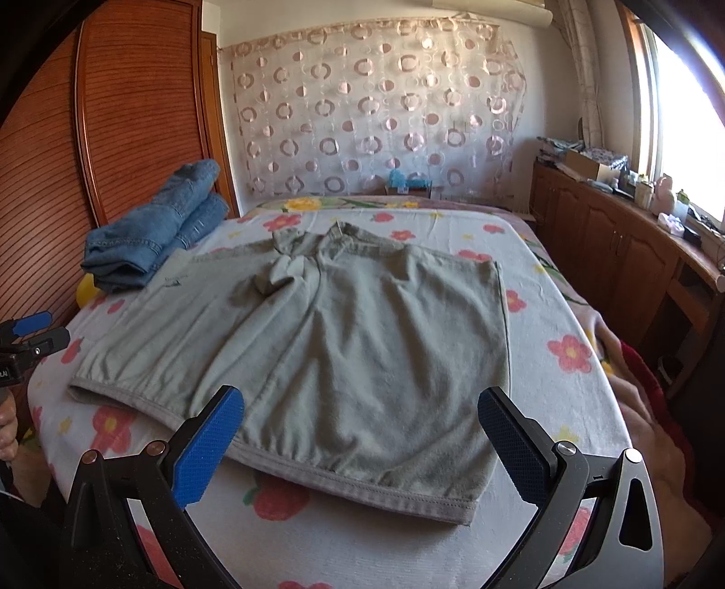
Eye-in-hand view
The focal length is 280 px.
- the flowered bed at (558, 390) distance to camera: 196 millimetres
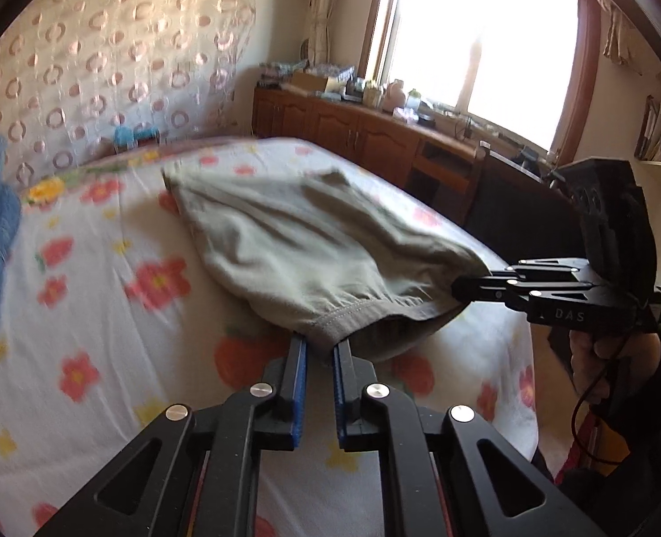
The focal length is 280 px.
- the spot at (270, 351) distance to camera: 164 millimetres
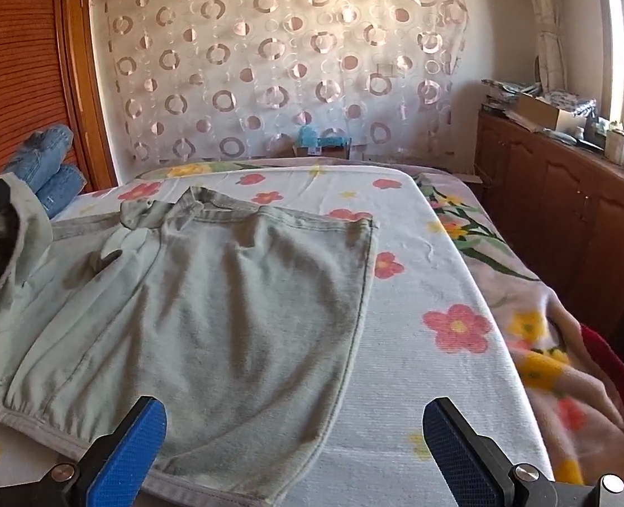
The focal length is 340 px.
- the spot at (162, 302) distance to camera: 231 millimetres
